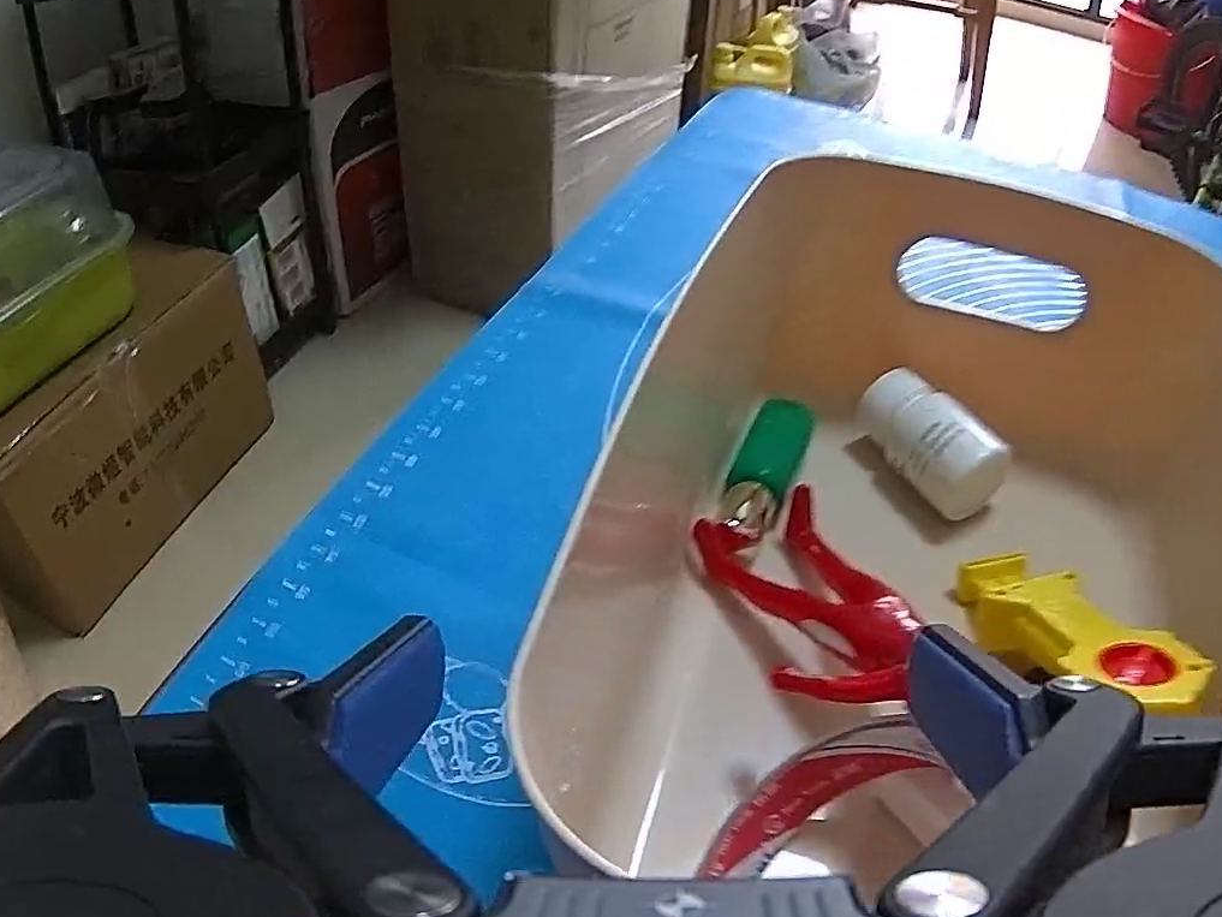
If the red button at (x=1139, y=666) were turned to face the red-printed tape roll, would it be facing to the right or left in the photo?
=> left
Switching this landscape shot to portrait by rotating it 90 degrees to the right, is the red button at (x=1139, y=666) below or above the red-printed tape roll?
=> below
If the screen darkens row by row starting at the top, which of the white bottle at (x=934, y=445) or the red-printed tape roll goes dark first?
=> the white bottle
